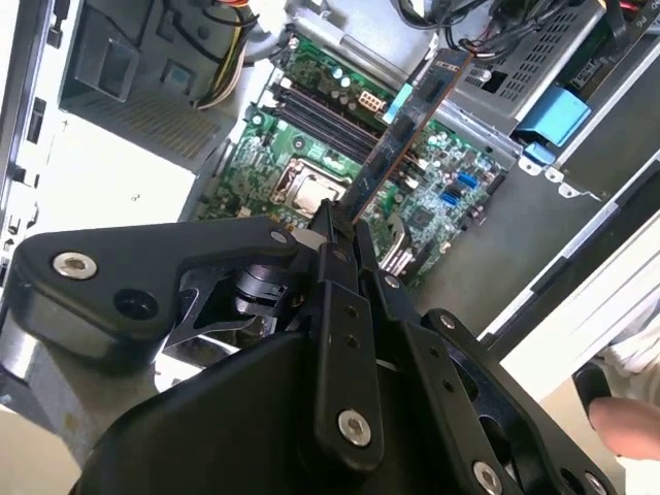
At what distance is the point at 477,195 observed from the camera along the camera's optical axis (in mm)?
411

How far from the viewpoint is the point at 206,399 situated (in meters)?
0.063

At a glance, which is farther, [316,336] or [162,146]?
[162,146]

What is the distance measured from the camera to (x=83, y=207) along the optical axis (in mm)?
257

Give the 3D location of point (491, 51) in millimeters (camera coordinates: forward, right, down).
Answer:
(294, 118, -142)

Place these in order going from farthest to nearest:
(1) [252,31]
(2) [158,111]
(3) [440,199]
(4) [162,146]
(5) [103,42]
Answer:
(3) [440,199]
(1) [252,31]
(2) [158,111]
(4) [162,146]
(5) [103,42]

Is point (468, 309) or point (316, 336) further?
point (468, 309)

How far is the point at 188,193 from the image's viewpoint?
10.19 inches

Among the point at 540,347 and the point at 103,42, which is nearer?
the point at 103,42

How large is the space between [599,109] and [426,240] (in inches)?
8.58

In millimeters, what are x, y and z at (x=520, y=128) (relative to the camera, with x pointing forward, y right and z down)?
(252, 119, -74)

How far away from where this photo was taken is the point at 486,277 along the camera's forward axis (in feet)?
1.193

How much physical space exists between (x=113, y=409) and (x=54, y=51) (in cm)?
21.8

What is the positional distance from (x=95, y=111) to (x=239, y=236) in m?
0.199

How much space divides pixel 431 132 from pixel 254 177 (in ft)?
0.572

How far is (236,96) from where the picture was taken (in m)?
0.369

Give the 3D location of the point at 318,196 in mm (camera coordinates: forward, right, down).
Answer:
(405, -11, -50)

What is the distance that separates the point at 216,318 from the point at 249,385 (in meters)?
0.038

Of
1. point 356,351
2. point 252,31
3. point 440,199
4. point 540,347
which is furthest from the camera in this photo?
point 540,347

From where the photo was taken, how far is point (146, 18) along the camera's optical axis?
1.103 feet

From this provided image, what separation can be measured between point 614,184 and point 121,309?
293 millimetres

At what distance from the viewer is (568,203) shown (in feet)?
0.991

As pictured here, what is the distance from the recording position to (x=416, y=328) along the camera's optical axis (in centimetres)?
9.6
